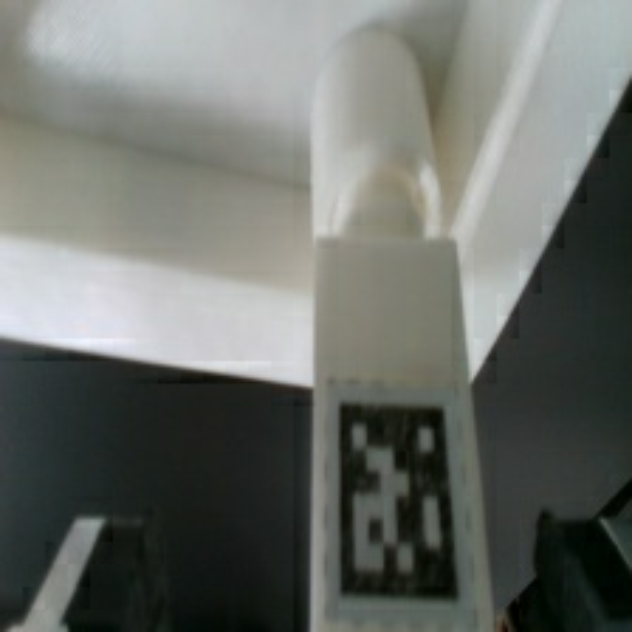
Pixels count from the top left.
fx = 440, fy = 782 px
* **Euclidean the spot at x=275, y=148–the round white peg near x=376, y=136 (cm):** 4.1
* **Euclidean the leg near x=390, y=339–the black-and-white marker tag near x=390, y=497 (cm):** 1.8
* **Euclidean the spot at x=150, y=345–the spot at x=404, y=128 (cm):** 8.3
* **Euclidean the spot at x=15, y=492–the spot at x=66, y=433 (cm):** 5.3
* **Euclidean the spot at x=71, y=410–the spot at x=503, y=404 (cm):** 19.9
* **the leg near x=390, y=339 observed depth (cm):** 8.9
